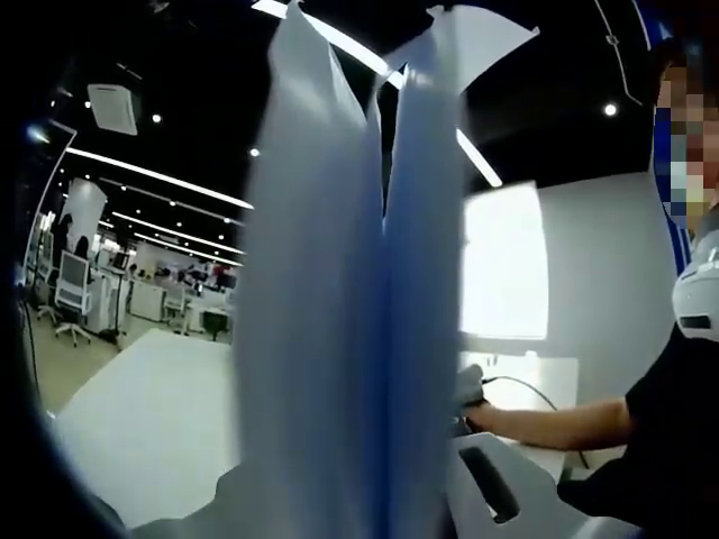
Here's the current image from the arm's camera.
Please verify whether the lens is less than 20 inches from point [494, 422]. Yep.
